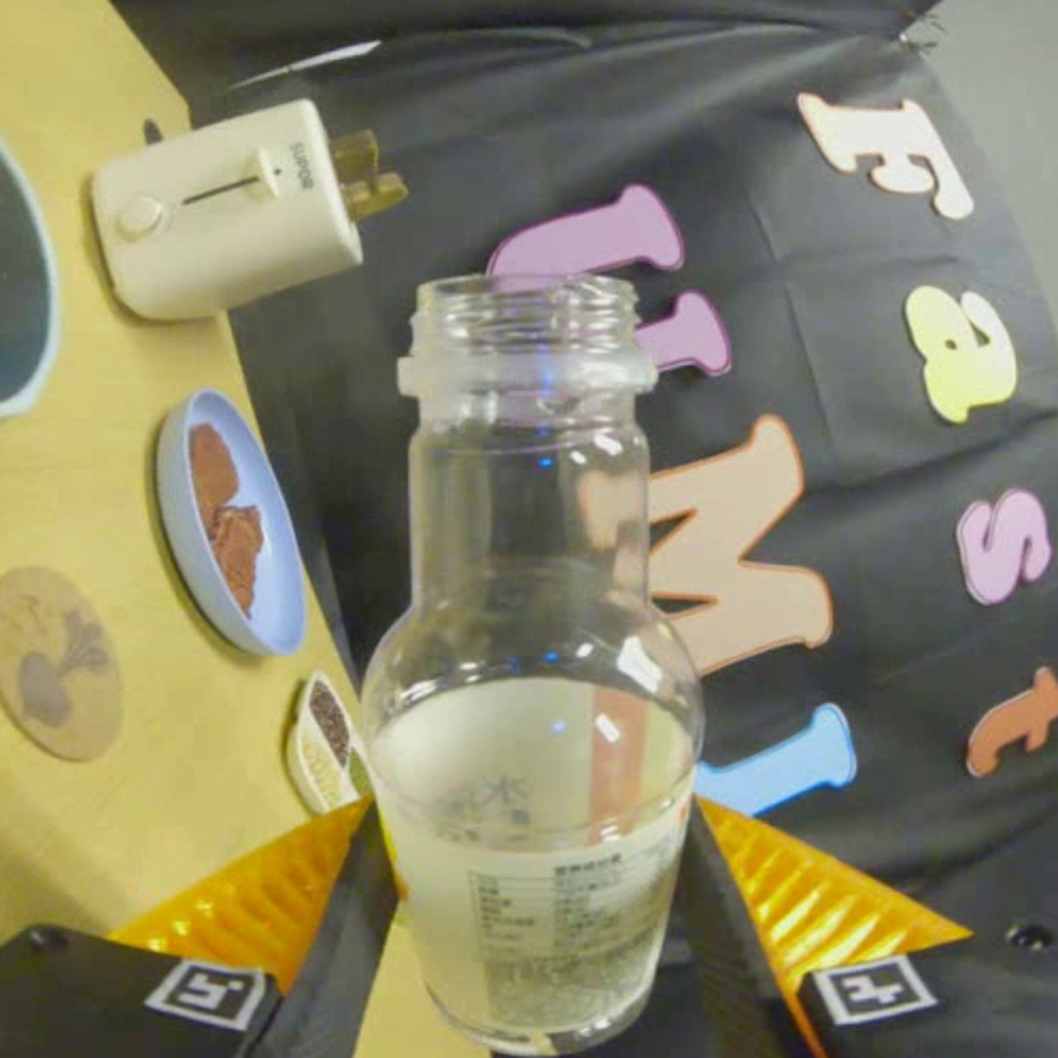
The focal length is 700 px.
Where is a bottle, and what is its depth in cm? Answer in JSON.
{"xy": [527, 680], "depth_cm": 10.3}
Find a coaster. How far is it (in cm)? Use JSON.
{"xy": [47, 638], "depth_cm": 24.5}
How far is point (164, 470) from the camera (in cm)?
38.5
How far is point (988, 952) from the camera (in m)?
0.06
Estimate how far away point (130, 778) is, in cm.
26.1
